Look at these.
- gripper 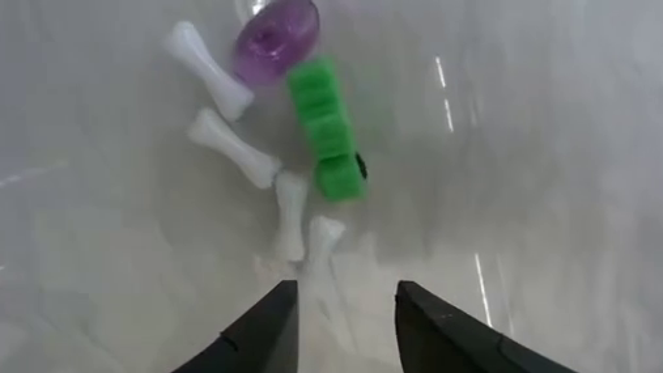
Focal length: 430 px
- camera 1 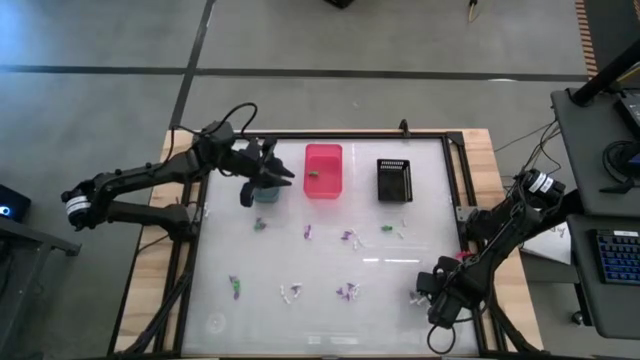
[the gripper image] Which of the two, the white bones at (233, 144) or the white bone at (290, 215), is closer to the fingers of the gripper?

the white bone

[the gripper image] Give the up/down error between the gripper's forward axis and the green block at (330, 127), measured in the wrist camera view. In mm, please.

up: 44 millimetres

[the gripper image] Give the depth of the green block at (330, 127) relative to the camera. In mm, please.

about 100 millimetres

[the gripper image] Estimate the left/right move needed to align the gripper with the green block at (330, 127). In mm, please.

left: 7 millimetres

